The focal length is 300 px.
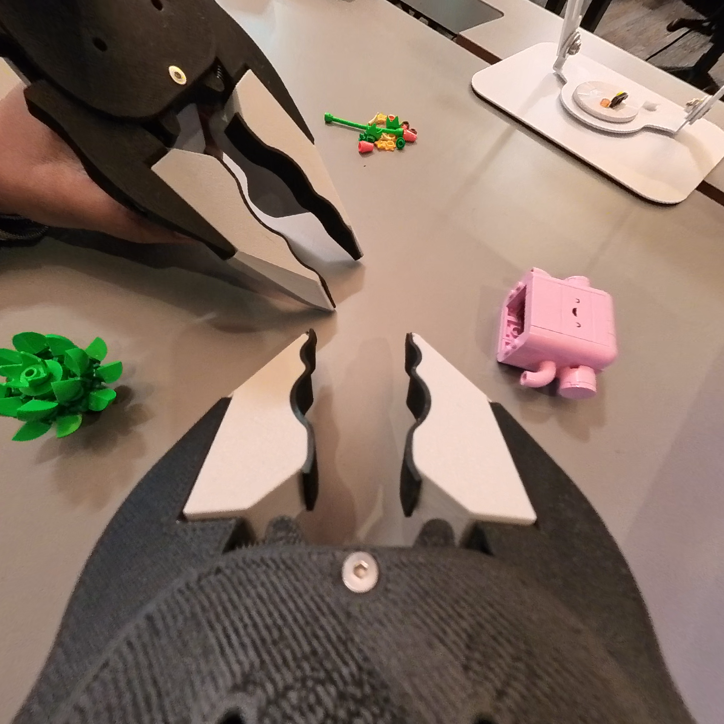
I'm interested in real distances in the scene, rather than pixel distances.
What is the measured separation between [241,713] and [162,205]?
14.6 centimetres

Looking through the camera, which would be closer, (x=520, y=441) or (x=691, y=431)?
(x=520, y=441)

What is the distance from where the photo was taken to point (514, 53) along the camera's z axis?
0.339 meters

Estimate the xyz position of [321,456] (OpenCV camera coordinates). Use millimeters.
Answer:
(-20, 47, 153)

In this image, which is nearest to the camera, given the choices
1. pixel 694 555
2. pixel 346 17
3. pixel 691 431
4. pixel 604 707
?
pixel 604 707

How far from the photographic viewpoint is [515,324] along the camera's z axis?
189 mm

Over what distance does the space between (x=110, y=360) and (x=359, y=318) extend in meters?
0.138

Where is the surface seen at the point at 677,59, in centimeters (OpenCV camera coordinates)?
(196.3, -188.5, 189.3)

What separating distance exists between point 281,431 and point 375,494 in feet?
0.282

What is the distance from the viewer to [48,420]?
0.427ft

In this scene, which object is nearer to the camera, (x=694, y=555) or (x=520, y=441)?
(x=520, y=441)

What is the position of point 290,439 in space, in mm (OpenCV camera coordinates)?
(-19, 20, 79)

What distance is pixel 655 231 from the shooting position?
241mm

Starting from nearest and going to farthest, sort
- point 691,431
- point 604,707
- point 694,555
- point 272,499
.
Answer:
point 604,707
point 272,499
point 694,555
point 691,431

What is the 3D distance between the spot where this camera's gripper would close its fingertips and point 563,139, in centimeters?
28.5

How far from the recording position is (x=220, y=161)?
0.131 metres

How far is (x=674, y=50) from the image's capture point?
193.1 centimetres

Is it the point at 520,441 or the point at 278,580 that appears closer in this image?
the point at 278,580

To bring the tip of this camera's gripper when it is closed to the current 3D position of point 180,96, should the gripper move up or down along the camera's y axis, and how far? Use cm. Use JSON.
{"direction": "up", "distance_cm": 9.0}

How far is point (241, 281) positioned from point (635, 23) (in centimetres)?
350.9

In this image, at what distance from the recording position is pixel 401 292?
0.649 ft

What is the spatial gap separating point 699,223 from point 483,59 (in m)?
0.274

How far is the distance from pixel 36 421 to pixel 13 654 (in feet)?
0.284

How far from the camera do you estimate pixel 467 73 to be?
0.313 meters

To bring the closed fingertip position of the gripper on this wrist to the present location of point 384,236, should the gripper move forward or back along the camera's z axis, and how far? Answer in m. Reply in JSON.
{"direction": "forward", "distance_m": 0.063}

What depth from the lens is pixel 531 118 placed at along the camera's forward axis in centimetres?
28.3

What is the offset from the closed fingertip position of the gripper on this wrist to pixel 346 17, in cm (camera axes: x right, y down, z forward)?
(-1.8, -37.2, 18.8)
